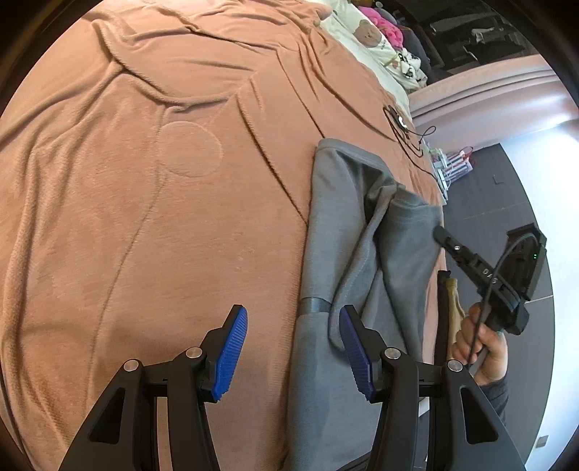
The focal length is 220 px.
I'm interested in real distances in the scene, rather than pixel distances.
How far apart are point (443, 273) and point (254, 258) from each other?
23.06 inches

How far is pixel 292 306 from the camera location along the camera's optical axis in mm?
168

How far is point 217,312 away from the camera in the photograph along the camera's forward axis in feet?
0.417

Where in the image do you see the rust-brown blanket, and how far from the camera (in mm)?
(152, 203), 111 mm

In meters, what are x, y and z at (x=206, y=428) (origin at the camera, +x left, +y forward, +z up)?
(0.025, 0.046, -0.052)

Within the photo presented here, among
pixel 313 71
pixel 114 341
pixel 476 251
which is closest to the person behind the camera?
pixel 114 341

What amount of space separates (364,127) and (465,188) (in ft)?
5.138

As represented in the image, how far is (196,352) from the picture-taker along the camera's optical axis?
0.073 meters

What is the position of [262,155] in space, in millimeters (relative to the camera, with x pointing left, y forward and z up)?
(25, 180, 83)

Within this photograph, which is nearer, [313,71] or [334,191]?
[334,191]

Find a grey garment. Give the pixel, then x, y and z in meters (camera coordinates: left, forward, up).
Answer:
[337, 253], at (-0.040, 0.190, -0.003)

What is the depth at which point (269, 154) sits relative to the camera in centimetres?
18.2

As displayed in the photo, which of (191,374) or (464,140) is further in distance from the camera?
(464,140)

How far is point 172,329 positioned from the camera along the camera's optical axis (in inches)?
4.14

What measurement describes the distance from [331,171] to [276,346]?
0.571 feet

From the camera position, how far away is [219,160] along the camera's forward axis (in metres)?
0.149

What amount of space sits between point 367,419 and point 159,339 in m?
0.199

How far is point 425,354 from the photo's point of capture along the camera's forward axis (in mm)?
388

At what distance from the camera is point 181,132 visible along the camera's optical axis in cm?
12.9
